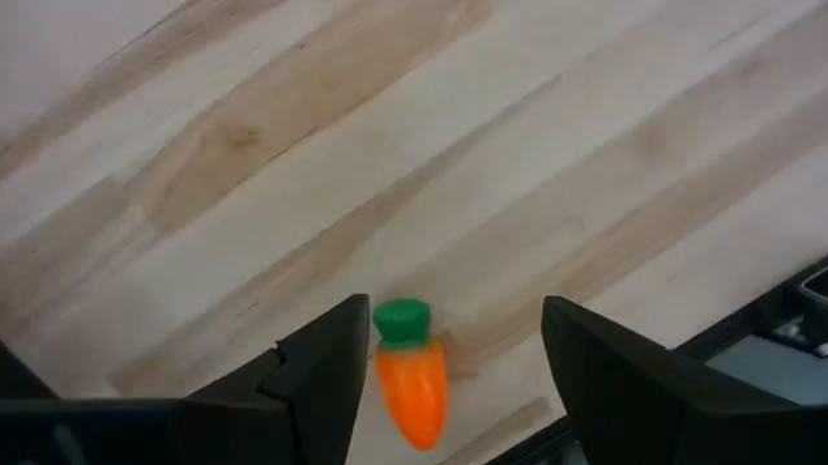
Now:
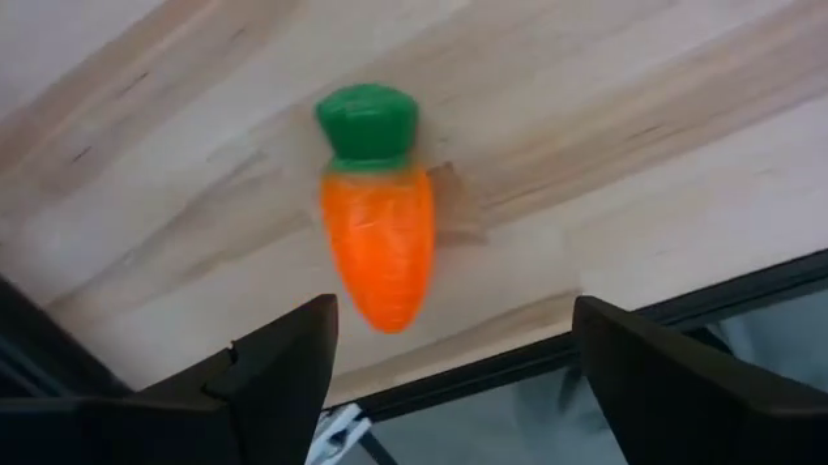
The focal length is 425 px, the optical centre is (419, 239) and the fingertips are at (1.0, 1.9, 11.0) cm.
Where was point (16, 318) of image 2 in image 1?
out of view
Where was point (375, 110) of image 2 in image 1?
[409, 317]
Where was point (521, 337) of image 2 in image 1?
[512, 439]
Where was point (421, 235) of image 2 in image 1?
[439, 380]
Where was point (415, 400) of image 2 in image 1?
out of view
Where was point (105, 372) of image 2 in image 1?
out of view
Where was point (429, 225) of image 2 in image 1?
[443, 372]
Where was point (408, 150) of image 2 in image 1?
[427, 333]
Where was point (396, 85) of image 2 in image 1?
[416, 295]
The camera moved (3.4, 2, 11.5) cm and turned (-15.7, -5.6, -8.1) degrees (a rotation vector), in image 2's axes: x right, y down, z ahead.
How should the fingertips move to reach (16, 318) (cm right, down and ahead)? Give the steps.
In image 1: out of view, so can't triangulate
Depth by eye ≈ 21.8 cm
Right of the camera ≈ -21.0 cm
Down from the camera ≈ 4.1 cm
From the fingertips = (right, down, depth) − fingertips = (-21.0, 4.1, 21.8) − (1.0, 1.9, 11.0) = (-22.0, 2.2, 10.8) cm
Between the fingers? no
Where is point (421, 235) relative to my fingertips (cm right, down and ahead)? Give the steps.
In image 1: (439, 380)
Lens distortion: small
With the camera's turn undone = (439, 380) rotated by (15.7, 5.6, 8.1) degrees = (468, 264)
Disparity in x = 468 − 421 = 47 px
Pixels from centre = 468 − 419 = 49 px
Depth = (focal length × move right − pixels from centre × move ahead) / disparity = (425 × 3.4 − 49 × 11.5) / 47 = (1445 − 563.5) / 47 = 881.5 / 47 = 18.8 cm
Right of the camera = (x − centre x) × depth / focal length = (421 − 419) × 18.8 / 425 = 0.1 cm
Down from the camera = (y − centre y) × depth / focal length = (235 − 239) × 18.8 / 425 = -0.2 cm
From the fingertips = (right, down, depth) − fingertips = (0.1, -0.2, 18.8) − (1.0, 1.9, 11.0) = (-0.9, -2.1, 7.8) cm
Between the fingers? no
